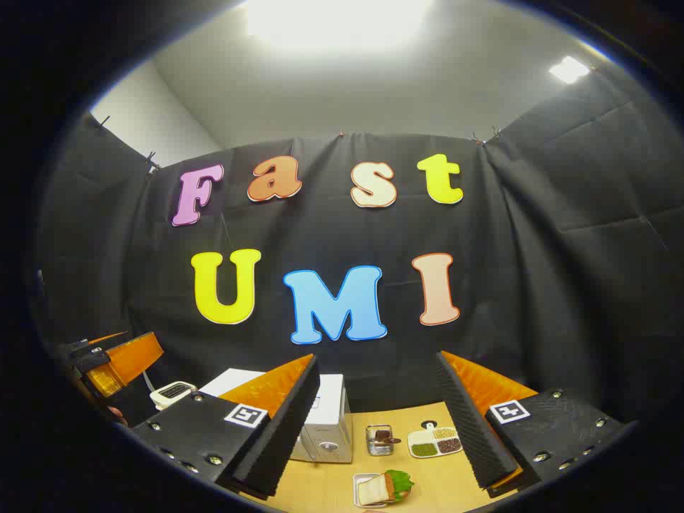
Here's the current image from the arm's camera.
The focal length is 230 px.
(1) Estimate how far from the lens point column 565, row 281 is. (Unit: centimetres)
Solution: 47.3 centimetres
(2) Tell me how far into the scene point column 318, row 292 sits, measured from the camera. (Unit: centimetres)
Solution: 77.6 centimetres
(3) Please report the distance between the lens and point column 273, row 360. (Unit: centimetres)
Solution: 72.5 centimetres
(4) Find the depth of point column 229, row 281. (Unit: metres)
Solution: 0.772 metres
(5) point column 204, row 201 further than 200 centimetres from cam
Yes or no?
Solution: no
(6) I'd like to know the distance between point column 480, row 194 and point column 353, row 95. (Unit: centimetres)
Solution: 169.0 centimetres
